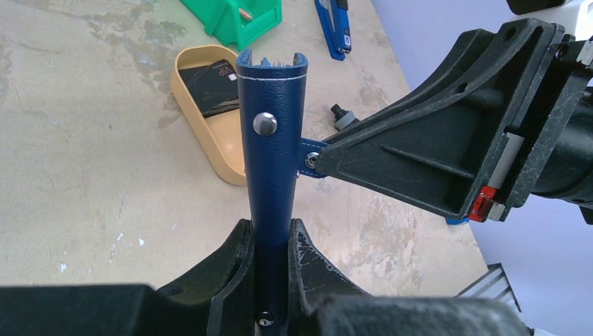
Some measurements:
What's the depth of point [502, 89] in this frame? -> Approx. 16.0 cm.
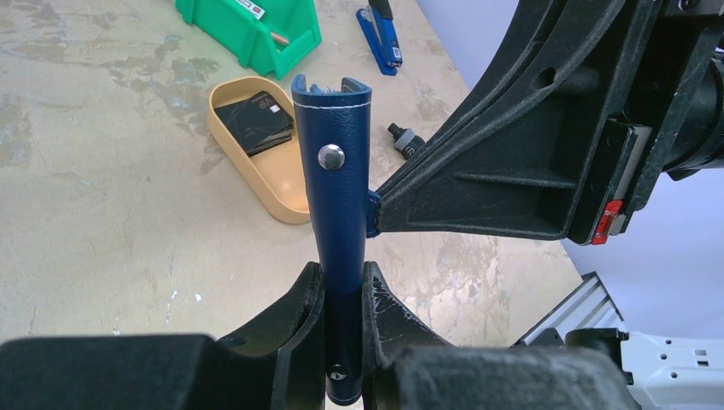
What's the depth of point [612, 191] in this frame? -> Approx. 13.8 cm.
